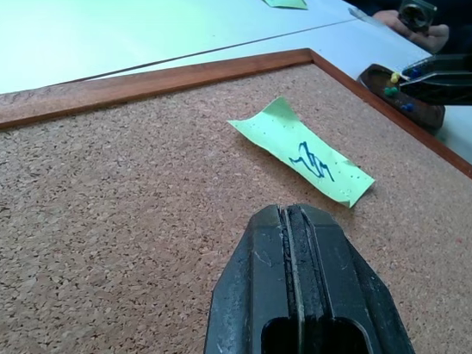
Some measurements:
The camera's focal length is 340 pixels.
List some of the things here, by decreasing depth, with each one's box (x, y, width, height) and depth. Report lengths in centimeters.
1. brown tray: [359, 64, 86, 70]; 33.5 cm
2. colored push pin: [384, 87, 15, 10]; 31.5 cm
3. colored push pin: [408, 68, 13, 11]; 28.9 cm
4. green sticky note: [229, 97, 145, 110]; 20.3 cm

